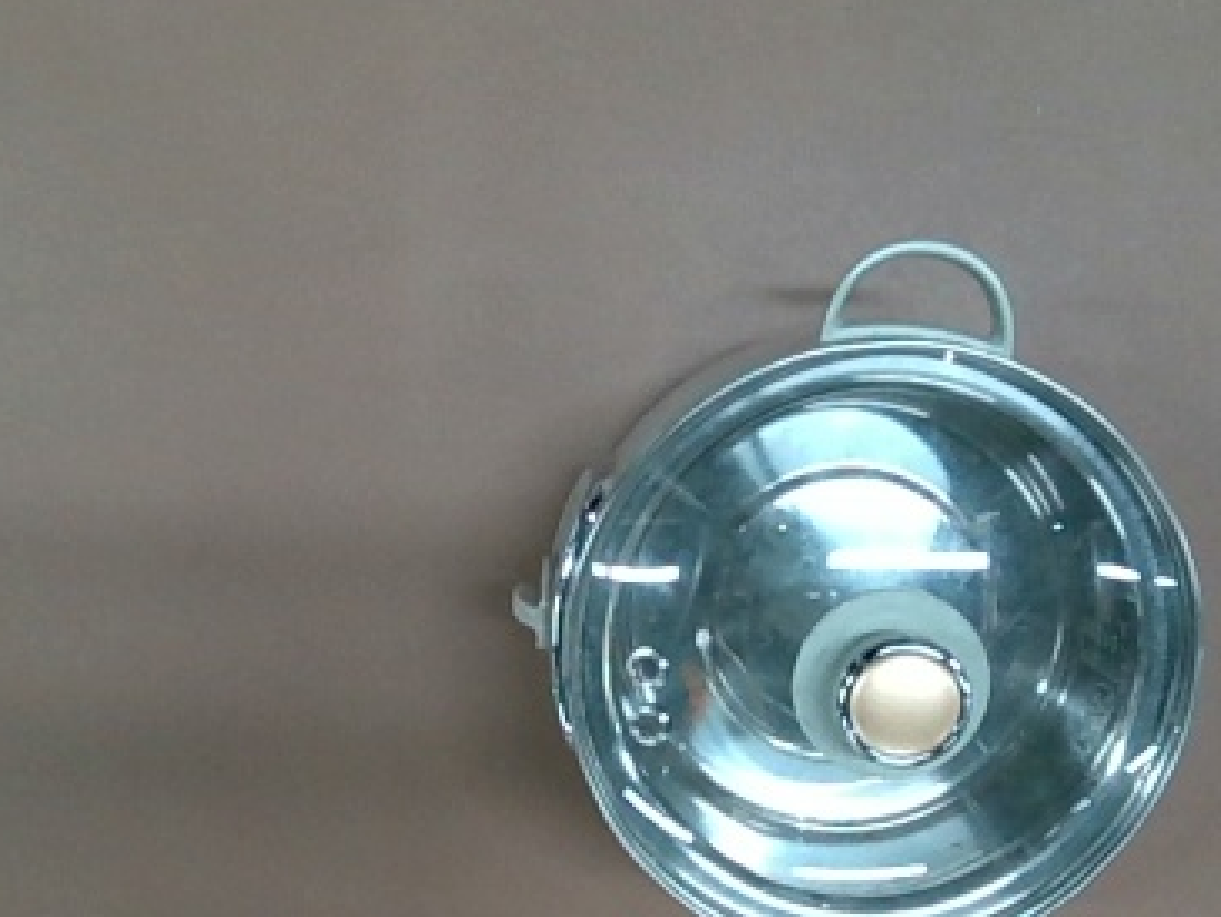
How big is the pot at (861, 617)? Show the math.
Physical span: about 24.4 cm
Opposite edges: (609, 826), (1138, 461)
Span in pixels = sqrt((1138 - 609)^2 + (826 - 461)^2) = 643 px
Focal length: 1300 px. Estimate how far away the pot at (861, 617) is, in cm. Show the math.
Depth = focal length * physical span / span in pixels = 1300 * 24.4 / 643 = 49.3 cm
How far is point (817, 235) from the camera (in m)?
0.579
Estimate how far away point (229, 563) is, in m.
0.611
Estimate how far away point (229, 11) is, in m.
0.559
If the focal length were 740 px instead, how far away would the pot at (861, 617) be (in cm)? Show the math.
Depth = focal length * physical span / span in pixels = 740 * 24.4 / 643 = 28.1 cm
